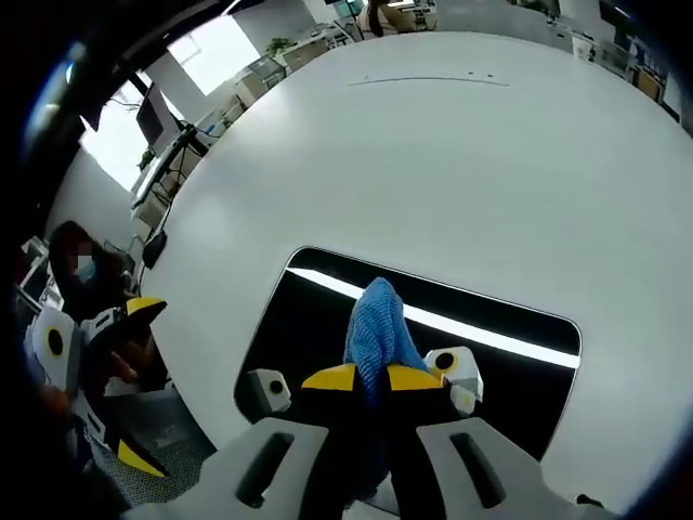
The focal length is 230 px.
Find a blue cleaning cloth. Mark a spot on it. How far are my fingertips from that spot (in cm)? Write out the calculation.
Where the fingertips would meet: at (376, 356), depth ≈ 12.8 cm
Blue cleaning cloth: at (379, 340), depth ≈ 10.3 cm
Ahead = object depth − fingertip depth = 10.3 − 12.8 = -2.5 cm
Right of the fingertips ≈ -0.1 cm
Down from the fingertips ≈ -1.9 cm
Distance = √(ahead² + right² + down²) = √((-2.5)² + (-0.1)² + (-1.9)²) = 3.1 cm
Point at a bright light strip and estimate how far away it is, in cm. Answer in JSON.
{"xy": [494, 340], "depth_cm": 11.0}
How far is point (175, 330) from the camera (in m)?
0.230
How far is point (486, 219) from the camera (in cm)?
14.8
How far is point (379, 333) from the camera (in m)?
0.104
